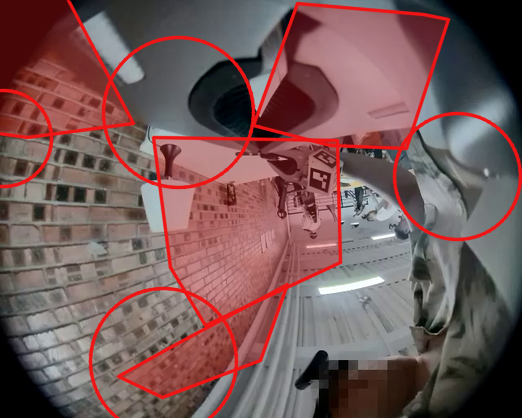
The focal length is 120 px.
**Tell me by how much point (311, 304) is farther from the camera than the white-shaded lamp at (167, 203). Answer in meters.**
Just about 1.76 metres.

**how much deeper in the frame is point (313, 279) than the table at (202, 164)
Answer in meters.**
I'd say 2.56 metres.

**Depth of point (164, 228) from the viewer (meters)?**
Point (164, 228) sits about 0.37 metres away.

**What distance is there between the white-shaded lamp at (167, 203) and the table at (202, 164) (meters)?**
approx 0.37 metres

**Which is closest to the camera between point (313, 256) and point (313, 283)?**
It looks like point (313, 283) is nearer.

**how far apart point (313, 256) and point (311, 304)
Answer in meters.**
Around 2.41 metres.

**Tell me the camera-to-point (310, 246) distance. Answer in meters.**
Close to 4.44 metres.

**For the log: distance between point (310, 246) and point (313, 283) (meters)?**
About 1.97 metres, straight-line.

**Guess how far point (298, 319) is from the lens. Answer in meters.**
Somewhere near 1.75 metres.

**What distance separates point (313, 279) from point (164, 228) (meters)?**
approx 3.91 metres

